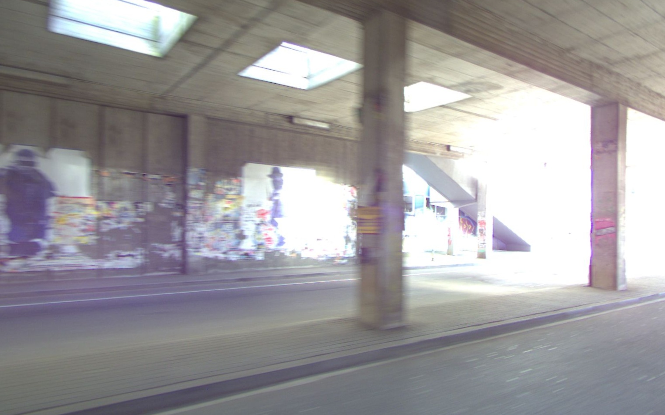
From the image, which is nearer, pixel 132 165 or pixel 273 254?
pixel 132 165

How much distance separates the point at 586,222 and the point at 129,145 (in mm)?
11792

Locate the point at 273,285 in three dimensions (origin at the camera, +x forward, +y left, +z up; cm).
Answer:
(1033, 144, -181)

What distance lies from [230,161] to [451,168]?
36.8 feet

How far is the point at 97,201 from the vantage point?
11092 mm

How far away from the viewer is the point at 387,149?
18.8 ft

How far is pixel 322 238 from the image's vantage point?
15.3 meters

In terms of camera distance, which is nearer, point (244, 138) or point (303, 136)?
point (244, 138)

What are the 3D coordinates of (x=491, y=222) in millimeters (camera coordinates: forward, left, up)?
(25466, -9269, -857)

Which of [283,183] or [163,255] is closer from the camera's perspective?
[163,255]

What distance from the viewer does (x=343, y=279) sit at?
37.4 ft

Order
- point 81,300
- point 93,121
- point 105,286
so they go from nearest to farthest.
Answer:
point 81,300 → point 105,286 → point 93,121

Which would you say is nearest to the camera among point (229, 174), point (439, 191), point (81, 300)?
point (81, 300)

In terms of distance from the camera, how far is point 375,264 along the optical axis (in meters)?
5.59

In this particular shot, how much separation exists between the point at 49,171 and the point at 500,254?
18.9m

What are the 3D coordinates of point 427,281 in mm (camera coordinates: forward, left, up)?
(11307, -2503, -1872)

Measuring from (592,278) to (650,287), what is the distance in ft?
3.80

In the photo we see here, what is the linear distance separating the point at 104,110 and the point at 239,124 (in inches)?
151

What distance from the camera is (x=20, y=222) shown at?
1008 centimetres

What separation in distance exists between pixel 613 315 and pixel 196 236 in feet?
33.2

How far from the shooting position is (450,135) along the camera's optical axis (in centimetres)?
1739

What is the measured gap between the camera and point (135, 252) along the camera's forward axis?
38.1ft

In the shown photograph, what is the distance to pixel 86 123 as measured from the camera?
11.0 meters
